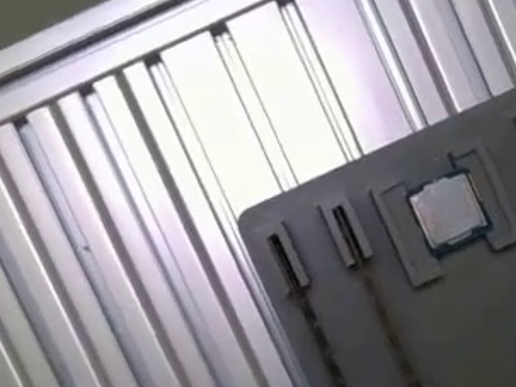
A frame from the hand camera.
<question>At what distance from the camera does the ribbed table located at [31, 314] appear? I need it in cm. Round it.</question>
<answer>about 37 cm</answer>
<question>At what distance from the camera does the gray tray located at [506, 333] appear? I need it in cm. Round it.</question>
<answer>about 37 cm</answer>
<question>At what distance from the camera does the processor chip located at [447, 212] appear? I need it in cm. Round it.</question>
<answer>about 35 cm</answer>
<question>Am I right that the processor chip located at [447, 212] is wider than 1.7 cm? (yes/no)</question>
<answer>yes</answer>
